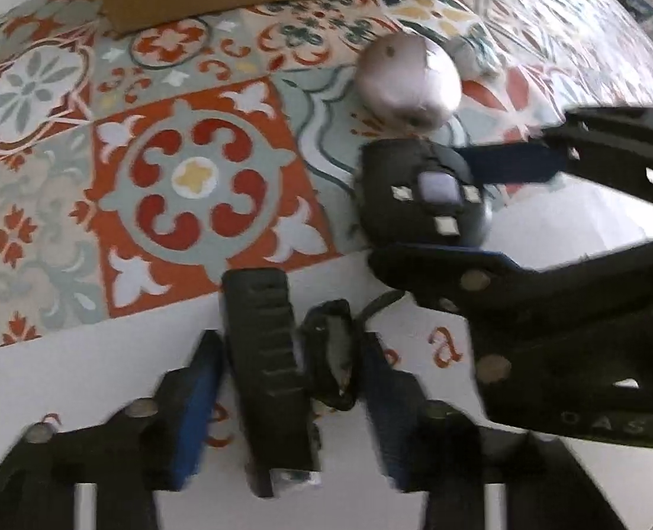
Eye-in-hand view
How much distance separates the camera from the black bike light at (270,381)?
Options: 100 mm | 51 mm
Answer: 100 mm
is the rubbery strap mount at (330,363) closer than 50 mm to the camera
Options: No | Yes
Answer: No
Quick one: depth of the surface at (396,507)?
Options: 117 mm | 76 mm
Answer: 117 mm
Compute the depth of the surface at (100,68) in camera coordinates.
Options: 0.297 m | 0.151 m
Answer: 0.151 m
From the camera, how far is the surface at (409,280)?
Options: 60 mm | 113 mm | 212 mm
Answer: 113 mm
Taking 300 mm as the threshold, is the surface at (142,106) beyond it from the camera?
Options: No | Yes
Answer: No
